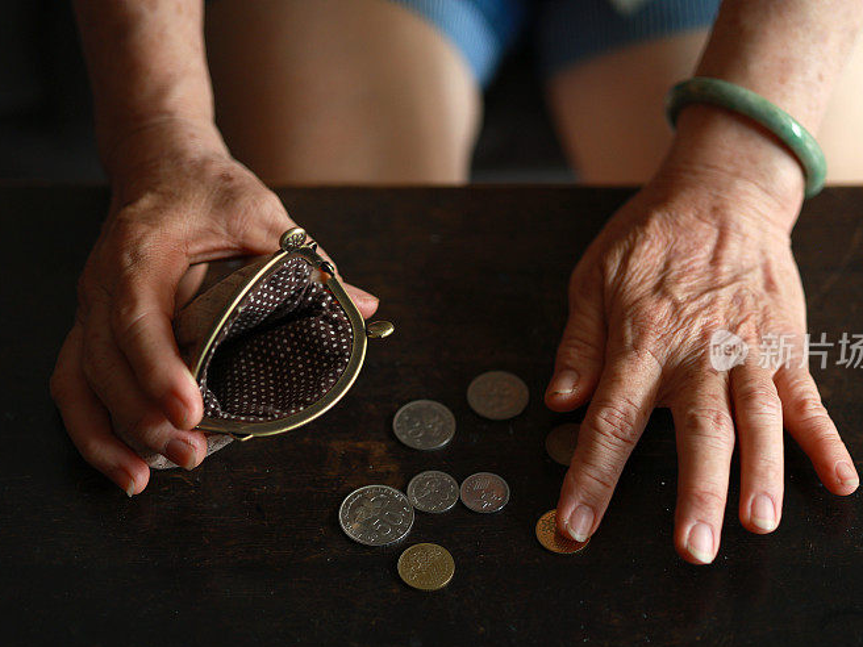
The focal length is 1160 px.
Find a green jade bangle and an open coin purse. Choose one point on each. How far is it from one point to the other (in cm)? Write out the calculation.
Green jade bangle: pixel (758, 116), depth ≈ 48.5 cm
Open coin purse: pixel (272, 343), depth ≈ 41.7 cm
Gap in the image plane ≈ 21.4 cm
Depth gap = 48.5 - 41.7 = 6.8 cm
Straight-line distance = √(gap in the image plane² + depth gap²) = √(21.4² + 6.8²) = 22.5 cm
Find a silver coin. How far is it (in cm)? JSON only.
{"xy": [376, 516], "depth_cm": 41.5}
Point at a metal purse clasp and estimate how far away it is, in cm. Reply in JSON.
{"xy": [358, 347], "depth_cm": 41.1}
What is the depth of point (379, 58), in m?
0.593
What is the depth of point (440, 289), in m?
0.491
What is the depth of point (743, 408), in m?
0.419
